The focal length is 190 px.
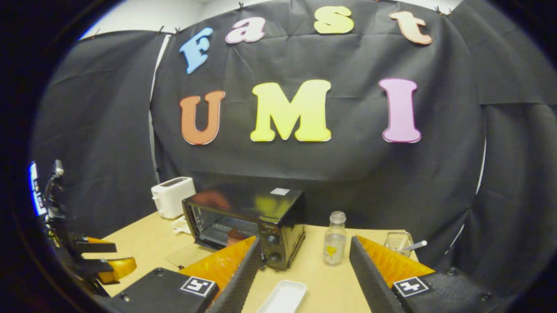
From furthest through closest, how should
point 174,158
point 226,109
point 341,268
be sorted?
point 174,158 > point 226,109 > point 341,268

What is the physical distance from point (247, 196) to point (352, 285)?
424mm

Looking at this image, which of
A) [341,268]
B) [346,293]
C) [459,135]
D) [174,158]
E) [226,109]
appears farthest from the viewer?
[174,158]

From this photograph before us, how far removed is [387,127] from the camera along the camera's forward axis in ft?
2.022

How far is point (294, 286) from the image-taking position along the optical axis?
0.336 meters

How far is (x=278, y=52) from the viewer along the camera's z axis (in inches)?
29.02

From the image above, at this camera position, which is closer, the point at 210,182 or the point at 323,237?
the point at 323,237

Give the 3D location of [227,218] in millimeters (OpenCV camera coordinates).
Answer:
(-199, 261, 643)

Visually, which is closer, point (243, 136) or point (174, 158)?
point (243, 136)

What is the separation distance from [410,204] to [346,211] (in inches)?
11.32

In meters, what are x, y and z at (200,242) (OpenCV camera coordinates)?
(-0.269, 0.315, 0.512)

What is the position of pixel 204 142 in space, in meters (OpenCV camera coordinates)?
(-0.383, -0.085, 0.904)

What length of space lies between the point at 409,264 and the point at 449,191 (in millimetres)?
791

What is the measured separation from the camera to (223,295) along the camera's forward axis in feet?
0.198

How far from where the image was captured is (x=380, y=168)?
0.638 m

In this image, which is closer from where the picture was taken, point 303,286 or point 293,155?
point 303,286

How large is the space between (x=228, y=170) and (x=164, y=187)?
0.336m

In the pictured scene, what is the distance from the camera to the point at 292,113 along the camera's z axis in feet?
2.464

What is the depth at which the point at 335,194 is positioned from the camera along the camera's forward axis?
711mm

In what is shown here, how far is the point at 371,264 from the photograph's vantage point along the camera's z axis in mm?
81

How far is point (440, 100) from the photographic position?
51.1 cm

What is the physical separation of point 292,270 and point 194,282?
1.517 ft

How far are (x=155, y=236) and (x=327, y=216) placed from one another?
2.484ft
